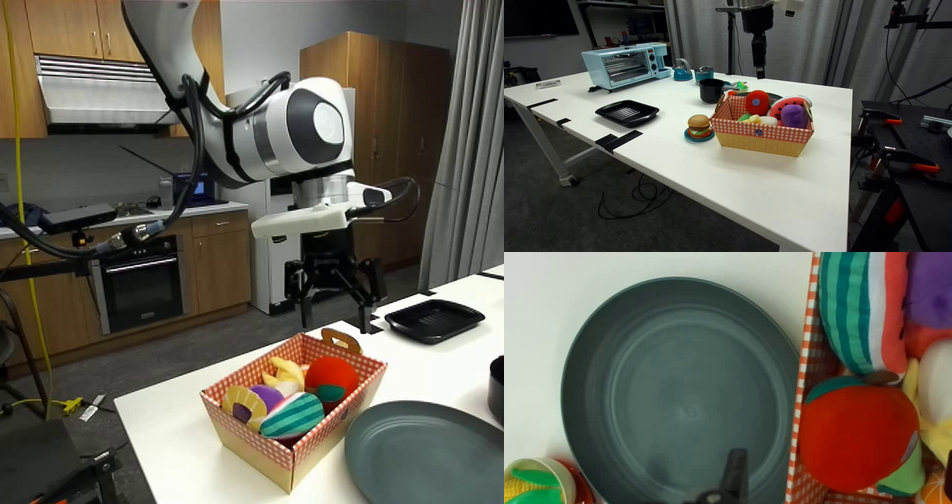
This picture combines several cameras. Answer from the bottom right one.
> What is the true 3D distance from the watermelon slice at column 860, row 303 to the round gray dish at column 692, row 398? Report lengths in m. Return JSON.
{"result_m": 0.210}
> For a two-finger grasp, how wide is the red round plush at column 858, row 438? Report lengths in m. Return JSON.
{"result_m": 0.081}
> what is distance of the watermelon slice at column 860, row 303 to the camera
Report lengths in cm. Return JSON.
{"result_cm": 21.6}
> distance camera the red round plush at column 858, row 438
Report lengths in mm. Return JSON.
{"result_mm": 226}
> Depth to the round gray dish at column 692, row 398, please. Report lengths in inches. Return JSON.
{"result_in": 14.6}
